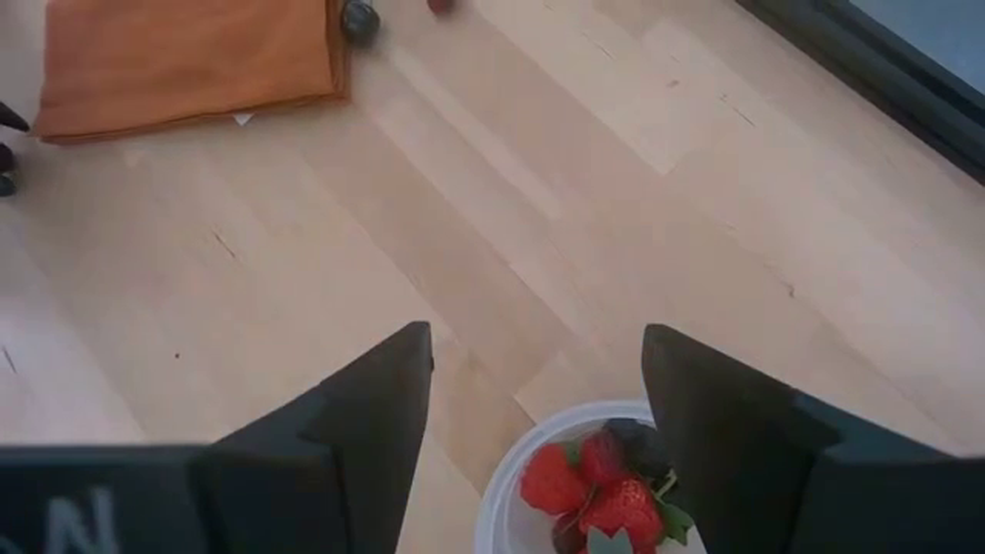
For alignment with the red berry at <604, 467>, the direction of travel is right.
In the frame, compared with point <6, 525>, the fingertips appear higher.
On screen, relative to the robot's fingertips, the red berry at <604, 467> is lower.
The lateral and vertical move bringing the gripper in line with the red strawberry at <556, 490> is 1.6 cm to the right and 10.2 cm down.
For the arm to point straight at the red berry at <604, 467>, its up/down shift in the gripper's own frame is 9.2 cm down.
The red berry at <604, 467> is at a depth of 20.6 cm.
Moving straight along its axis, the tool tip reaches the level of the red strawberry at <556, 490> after 6.8 cm.
